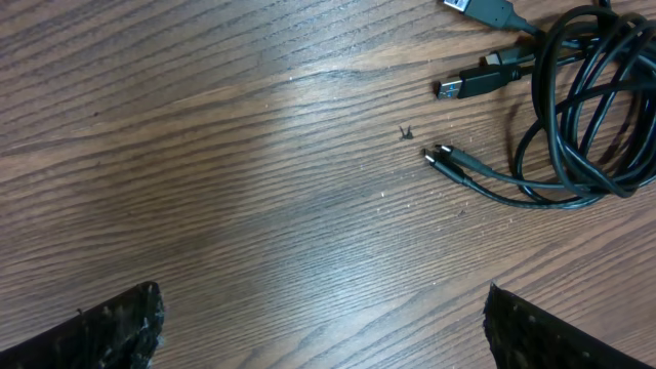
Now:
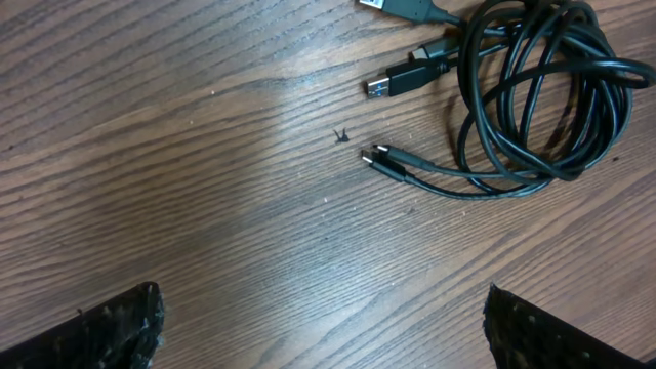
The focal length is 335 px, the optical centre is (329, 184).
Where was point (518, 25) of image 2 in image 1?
[594, 39]
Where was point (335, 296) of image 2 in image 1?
[378, 290]
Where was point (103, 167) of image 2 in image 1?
[176, 142]
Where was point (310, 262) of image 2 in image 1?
[359, 254]
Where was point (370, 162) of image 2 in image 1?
[432, 161]
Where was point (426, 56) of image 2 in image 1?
[499, 62]
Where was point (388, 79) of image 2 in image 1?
[462, 81]
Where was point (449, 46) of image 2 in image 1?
[521, 54]
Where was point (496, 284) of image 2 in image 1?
[532, 293]
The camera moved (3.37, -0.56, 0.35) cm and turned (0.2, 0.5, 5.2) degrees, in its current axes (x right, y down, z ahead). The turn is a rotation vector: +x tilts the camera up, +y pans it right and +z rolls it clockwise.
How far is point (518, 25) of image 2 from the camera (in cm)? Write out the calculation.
Same point in image 1: (594, 39)
Lens distortion: small
Without the rotation = (594, 39) rotated by (-0.2, -0.5, -5.2) degrees = (575, 18)
Parallax in x = 575 - 518 = 57 px
Pixels from centre = 575 - 329 = 246 px
Depth = (focal length × move right - pixels from centre × move ahead) / parallax = (335 × 3.37 - 246 × 0.35) / 57 = (1128.95 - 86.1) / 57 = 1042.85 / 57 = 18.3 cm
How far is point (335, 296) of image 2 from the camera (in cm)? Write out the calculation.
Same point in image 1: (378, 290)
Lens distortion: small
Without the rotation = (378, 290) rotated by (-0.2, -0.5, -5.2) degrees = (385, 286)
Parallax in x = 385 - 335 = 50 px
Pixels from centre = 385 - 329 = 56 px
Depth = (focal length × move right - pixels from centre × move ahead) / parallax = (335 × 3.37 - 56 × 0.35) / 50 = (1128.95 - 19.6) / 50 = 1109.35 / 50 = 22.2 cm
